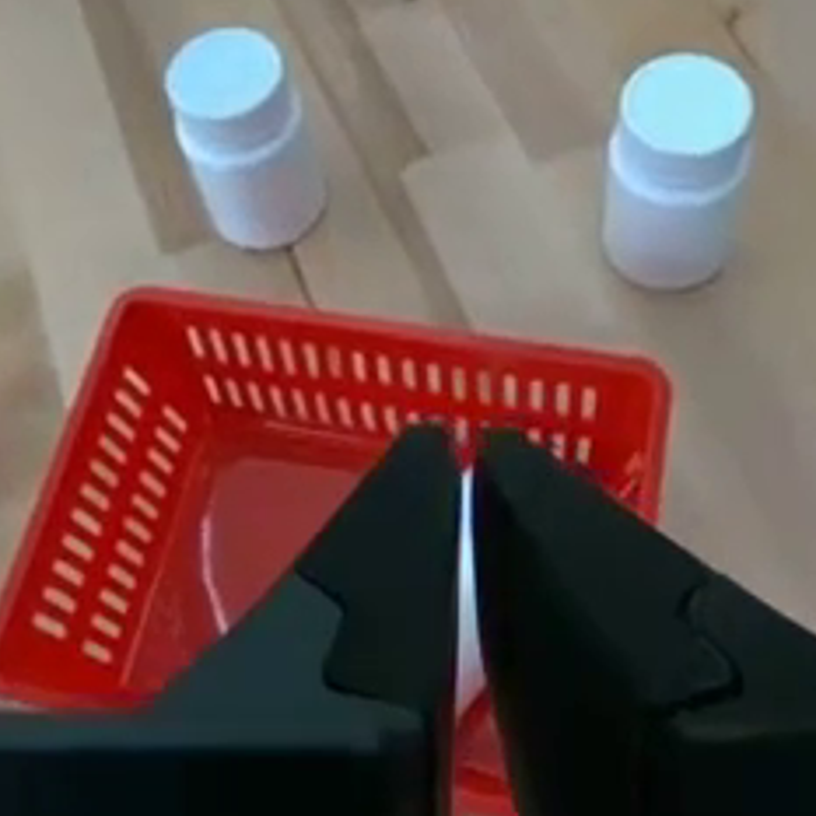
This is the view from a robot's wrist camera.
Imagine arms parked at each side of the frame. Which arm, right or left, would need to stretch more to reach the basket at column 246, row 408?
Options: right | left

right

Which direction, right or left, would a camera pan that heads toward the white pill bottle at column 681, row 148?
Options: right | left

right

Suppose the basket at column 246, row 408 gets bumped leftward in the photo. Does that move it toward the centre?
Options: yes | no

no

